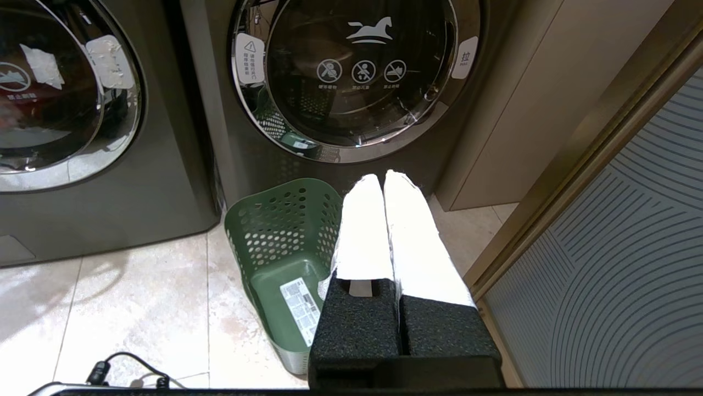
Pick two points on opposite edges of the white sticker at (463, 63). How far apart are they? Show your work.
Actual size ≈ 8.8 cm
Opposite edges: (460, 78), (470, 38)
Size in the image = √((470 - 460)² + (78 - 38)²) = 41 px
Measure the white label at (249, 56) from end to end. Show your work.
Actual size ≈ 9.1 cm
Opposite edges: (249, 35), (249, 83)
Size in the image = 83 - 35 = 48 px
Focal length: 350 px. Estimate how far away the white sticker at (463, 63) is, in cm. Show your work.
Depth = focal length · actual size / size in the image = 350 · 8.8 / 41 = 75.1 cm
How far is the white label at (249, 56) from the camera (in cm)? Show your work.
Depth = focal length · actual size / size in the image = 350 · 9.1 / 48 = 66.4 cm
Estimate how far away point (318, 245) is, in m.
1.020
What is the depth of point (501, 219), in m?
1.210
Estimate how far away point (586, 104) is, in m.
0.912
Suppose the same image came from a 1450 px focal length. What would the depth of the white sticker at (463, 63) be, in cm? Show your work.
Depth = focal length · actual size / size in the image = 1450 · 8.8 / 41 = 311.2 cm
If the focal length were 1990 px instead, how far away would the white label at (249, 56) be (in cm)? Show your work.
Depth = focal length · actual size / size in the image = 1990 · 9.1 / 48 = 377.3 cm
